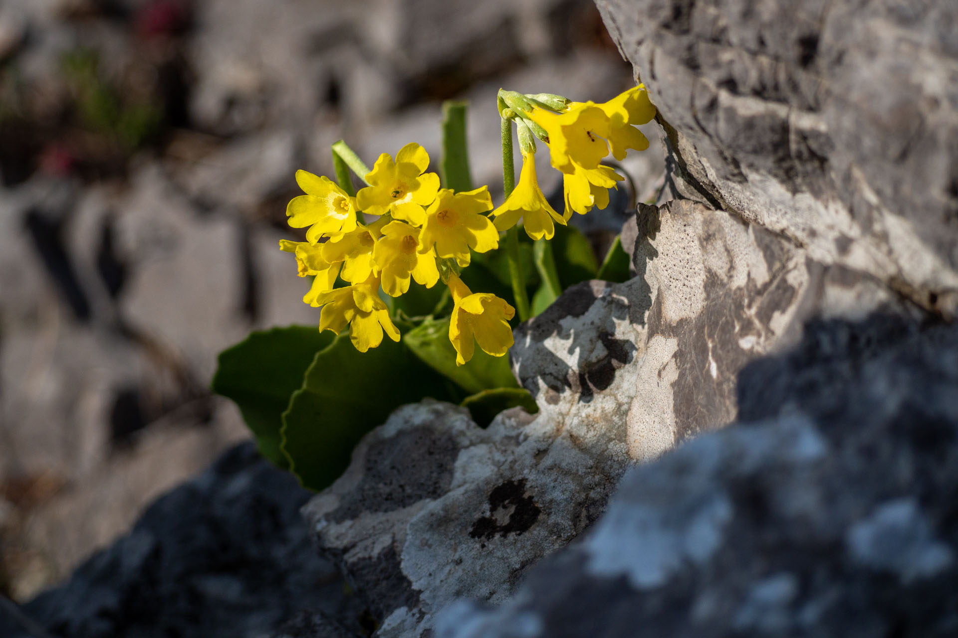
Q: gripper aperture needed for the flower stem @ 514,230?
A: 0.3 centimeters
